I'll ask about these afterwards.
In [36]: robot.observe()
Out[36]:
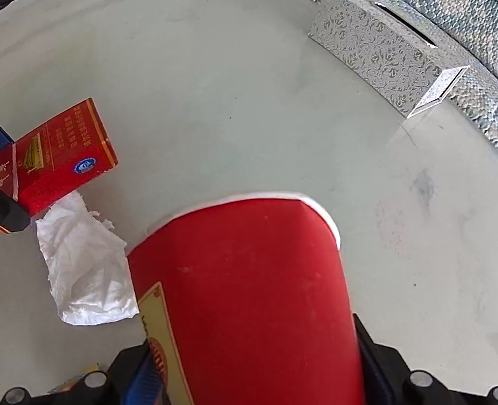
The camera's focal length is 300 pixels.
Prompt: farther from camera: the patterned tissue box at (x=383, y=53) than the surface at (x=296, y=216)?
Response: Yes.

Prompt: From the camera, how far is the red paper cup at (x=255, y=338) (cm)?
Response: 7.1 centimetres.

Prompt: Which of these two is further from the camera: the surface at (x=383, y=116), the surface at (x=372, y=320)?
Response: The surface at (x=383, y=116).

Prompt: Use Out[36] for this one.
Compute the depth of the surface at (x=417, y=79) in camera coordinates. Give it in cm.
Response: 28.5 centimetres.

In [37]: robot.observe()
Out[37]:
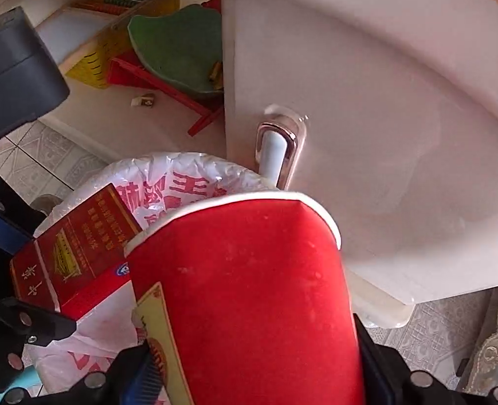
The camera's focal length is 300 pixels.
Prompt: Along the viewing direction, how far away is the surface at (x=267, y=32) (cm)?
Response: 13.6 centimetres.

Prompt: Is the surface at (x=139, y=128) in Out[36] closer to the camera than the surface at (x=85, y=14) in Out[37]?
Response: Yes.

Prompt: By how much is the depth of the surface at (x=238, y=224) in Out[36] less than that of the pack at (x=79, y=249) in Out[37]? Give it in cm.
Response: 5.7 centimetres.

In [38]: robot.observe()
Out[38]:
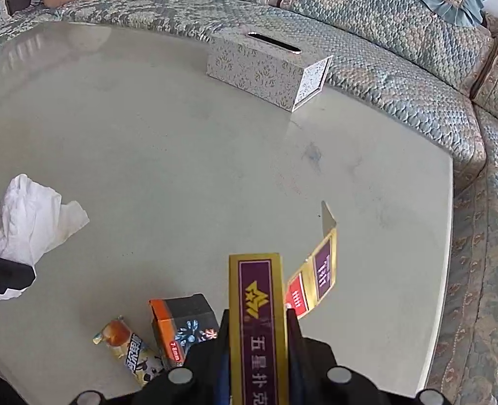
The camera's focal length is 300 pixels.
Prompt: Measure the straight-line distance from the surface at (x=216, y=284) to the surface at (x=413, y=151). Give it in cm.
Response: 41.9 centimetres.

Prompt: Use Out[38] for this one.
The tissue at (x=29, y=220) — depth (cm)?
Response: 13.3 centimetres.

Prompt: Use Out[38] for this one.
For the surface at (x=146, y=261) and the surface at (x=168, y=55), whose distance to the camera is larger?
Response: The surface at (x=168, y=55).

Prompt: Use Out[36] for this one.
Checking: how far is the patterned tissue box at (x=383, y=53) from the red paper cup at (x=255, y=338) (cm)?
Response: 35.3 centimetres.

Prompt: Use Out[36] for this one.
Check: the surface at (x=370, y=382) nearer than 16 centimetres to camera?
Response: Yes.

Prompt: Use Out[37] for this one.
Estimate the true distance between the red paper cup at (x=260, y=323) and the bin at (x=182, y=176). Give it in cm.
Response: 19.3 centimetres.

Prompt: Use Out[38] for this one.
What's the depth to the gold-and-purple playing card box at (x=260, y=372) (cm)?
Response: 7.9 centimetres.

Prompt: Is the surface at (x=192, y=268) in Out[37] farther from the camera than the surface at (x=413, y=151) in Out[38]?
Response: No.

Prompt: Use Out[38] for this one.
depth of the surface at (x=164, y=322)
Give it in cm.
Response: 21.2 centimetres.

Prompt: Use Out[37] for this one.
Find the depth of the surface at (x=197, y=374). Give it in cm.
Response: 6.8 centimetres.

